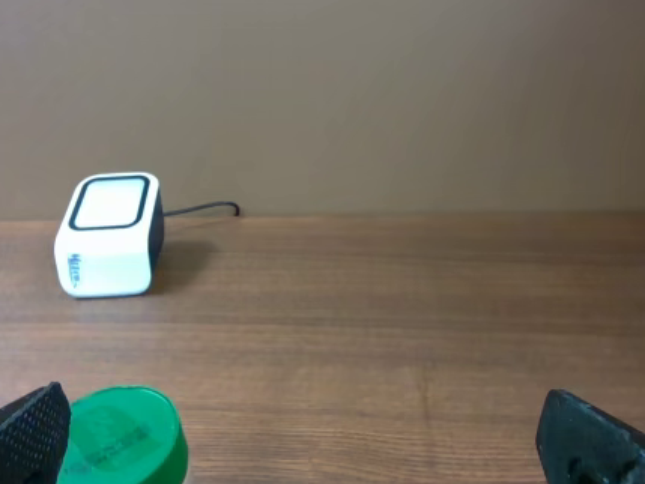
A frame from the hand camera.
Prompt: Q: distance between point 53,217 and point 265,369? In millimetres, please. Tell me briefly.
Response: About 440 mm, straight-line.

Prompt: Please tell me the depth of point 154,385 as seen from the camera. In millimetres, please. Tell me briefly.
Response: Maybe 362 mm.

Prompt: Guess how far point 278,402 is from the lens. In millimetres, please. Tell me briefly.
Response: Point 278,402 sits about 345 mm away.

